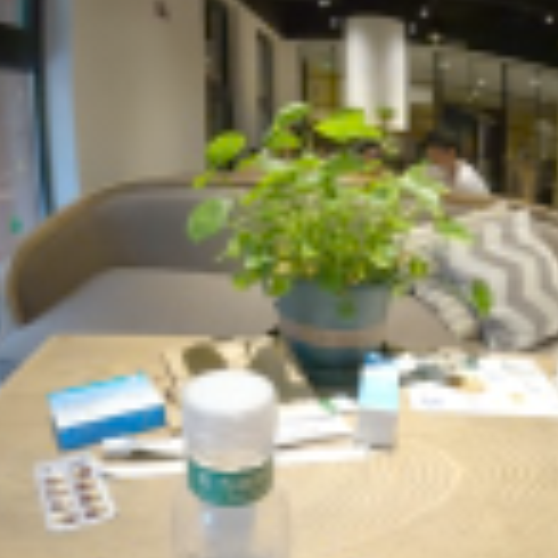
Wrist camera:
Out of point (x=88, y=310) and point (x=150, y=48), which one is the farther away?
point (x=150, y=48)
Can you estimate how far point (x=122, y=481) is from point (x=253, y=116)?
about 4.84 m
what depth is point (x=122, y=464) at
about 0.39 m
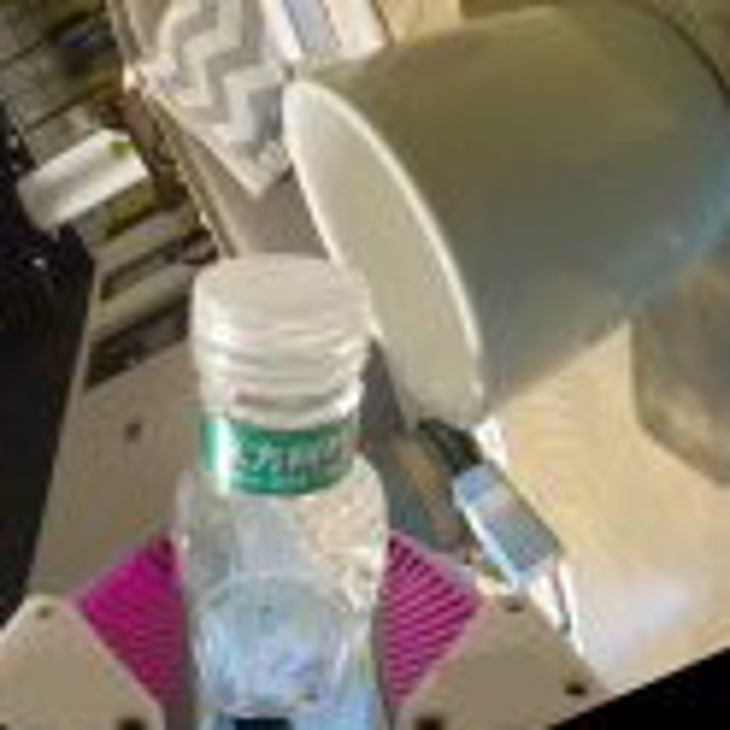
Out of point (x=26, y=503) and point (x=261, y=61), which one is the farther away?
point (x=26, y=503)
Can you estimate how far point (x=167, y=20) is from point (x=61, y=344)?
about 4.15 m
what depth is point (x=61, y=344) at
about 4.21 m
